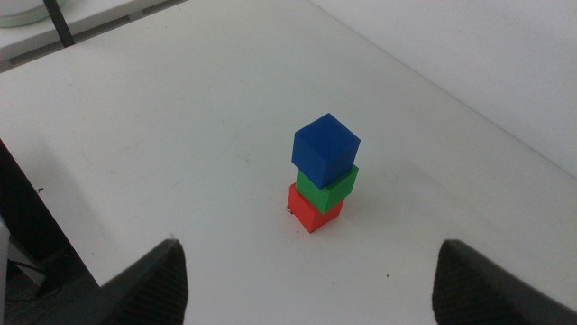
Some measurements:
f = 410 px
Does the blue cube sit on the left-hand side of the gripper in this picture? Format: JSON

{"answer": false}

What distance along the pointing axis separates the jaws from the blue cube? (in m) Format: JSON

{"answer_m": 0.302}

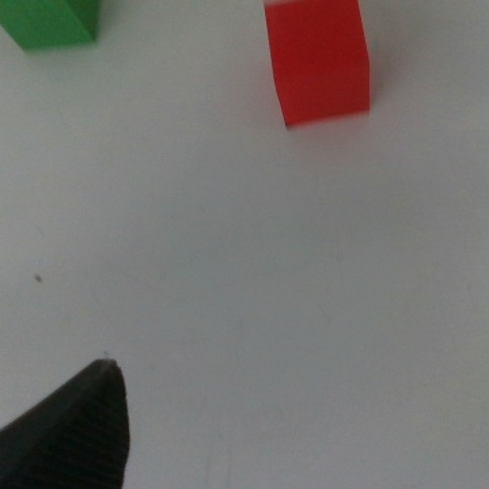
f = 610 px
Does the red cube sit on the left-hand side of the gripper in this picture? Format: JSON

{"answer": false}

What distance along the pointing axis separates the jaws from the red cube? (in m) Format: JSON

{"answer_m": 0.231}

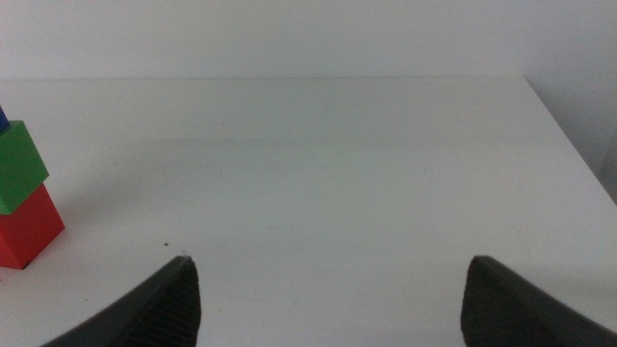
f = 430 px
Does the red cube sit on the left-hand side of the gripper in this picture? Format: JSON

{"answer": true}

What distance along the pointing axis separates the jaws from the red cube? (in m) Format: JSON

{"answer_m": 0.203}

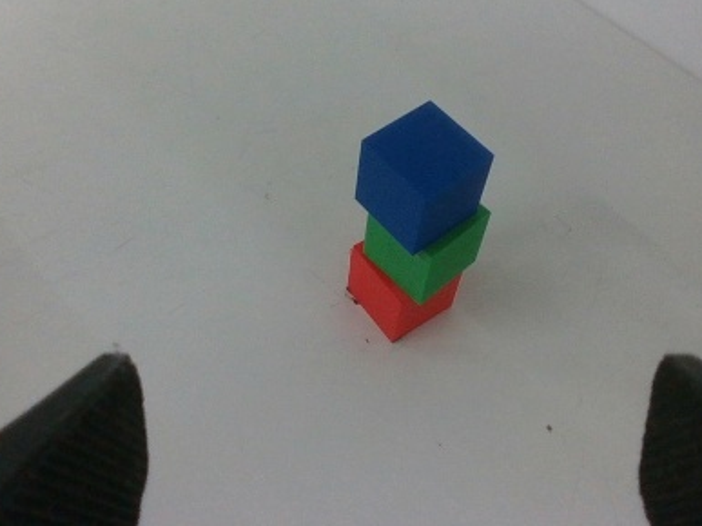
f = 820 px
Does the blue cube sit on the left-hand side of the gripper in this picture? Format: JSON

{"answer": false}

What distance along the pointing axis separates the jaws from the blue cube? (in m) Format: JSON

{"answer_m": 0.305}

